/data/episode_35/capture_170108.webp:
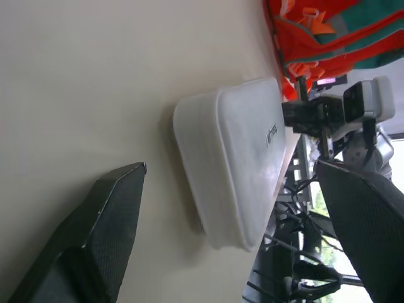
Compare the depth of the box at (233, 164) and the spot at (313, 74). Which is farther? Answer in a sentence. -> Comparing how far the box at (233, 164) and the spot at (313, 74) are from the camera, the farther is the spot at (313, 74).
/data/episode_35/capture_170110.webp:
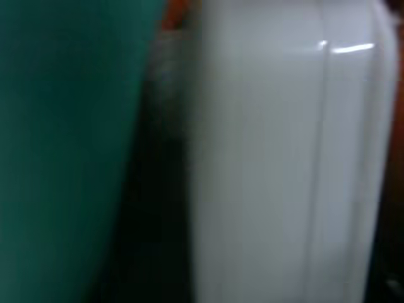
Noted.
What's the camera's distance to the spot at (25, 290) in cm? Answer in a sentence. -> From the look of it, the spot at (25, 290) is 12.6 cm from the camera.
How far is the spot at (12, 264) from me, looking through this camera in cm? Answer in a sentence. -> The distance between the lens and the spot at (12, 264) is 11.7 cm.
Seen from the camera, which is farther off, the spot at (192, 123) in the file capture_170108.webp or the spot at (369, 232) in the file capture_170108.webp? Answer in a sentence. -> For the spot at (192, 123) in the file capture_170108.webp versus the spot at (369, 232) in the file capture_170108.webp, the deeper object is the spot at (192, 123) in the file capture_170108.webp.
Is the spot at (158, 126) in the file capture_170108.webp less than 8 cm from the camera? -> No
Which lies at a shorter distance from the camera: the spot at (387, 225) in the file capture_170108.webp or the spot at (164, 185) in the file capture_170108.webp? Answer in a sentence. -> Between the spot at (387, 225) in the file capture_170108.webp and the spot at (164, 185) in the file capture_170108.webp, the one closer to the camera is the spot at (387, 225) in the file capture_170108.webp.
